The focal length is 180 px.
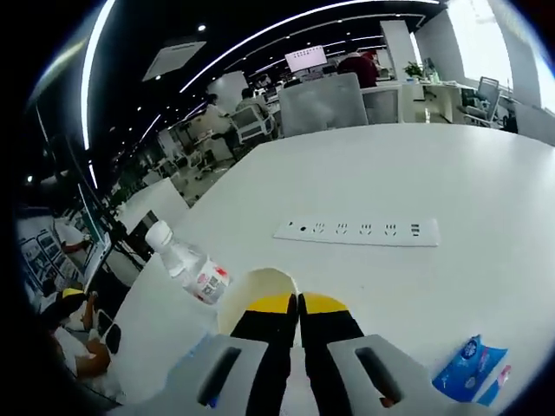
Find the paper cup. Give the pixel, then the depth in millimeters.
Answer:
(256, 287), 155 millimeters

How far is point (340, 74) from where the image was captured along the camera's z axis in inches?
27.54

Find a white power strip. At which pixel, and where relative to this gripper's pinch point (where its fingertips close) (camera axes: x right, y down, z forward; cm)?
(360,230), offset (10.4, -2.3, 17.1)

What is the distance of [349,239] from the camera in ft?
0.95

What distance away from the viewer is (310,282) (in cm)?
25.7

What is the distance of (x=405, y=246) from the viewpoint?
0.788 ft

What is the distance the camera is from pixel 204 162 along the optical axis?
3802 millimetres

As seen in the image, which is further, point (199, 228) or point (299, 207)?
point (199, 228)

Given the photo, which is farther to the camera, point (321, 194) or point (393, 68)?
point (393, 68)

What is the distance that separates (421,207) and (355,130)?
0.53 m

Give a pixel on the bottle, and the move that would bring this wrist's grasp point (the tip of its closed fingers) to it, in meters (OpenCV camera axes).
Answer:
[188, 263], offset (-0.130, 0.005, 0.051)

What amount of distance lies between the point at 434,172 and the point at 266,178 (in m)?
0.49

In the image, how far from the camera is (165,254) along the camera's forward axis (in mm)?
168

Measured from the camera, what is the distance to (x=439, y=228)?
0.23m

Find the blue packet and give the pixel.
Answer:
(470,364)

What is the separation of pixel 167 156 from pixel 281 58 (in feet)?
13.70

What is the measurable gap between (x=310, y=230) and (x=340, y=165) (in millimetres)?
249

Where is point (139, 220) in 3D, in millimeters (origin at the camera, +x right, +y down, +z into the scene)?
(-1597, 98, 1407)

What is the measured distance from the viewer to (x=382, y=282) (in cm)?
21.4

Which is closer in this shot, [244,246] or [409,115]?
[244,246]

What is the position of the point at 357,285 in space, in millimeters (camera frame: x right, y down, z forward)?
(89, 102, 227)
